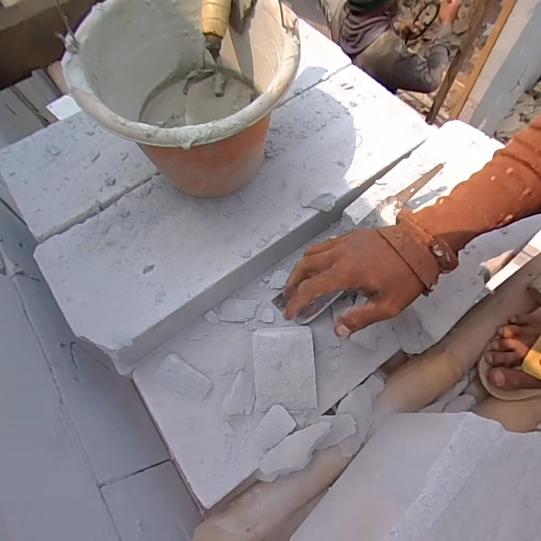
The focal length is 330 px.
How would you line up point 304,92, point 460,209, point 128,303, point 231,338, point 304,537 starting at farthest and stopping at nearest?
point 304,92, point 231,338, point 128,303, point 304,537, point 460,209

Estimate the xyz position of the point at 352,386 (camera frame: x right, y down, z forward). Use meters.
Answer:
(0.108, 0.153, 0.439)

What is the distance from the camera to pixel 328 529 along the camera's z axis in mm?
316

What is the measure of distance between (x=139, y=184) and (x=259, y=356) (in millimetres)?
306

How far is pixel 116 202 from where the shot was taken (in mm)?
484

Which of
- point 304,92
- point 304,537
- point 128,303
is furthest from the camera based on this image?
point 304,92

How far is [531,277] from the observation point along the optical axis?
490 mm

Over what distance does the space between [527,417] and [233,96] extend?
1.853ft

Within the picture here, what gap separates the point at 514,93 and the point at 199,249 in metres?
2.676

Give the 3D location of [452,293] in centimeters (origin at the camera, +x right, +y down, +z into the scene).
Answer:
(21.8, 2.7, 40.0)

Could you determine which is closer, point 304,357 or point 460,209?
point 460,209

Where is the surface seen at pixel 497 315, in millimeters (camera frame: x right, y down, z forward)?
(323, 64, 476)

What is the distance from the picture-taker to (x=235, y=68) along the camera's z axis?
47.6 centimetres

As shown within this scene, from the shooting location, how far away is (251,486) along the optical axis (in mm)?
435

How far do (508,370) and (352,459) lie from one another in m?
0.233

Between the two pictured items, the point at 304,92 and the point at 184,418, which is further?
the point at 304,92

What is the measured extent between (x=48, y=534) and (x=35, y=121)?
163.3 centimetres

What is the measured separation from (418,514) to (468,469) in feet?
0.155

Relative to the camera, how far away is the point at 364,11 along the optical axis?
150.4 cm

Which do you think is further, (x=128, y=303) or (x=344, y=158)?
(x=344, y=158)

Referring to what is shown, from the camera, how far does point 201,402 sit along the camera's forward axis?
1.424 feet

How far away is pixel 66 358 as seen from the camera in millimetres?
472

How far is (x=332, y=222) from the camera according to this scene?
0.535 m
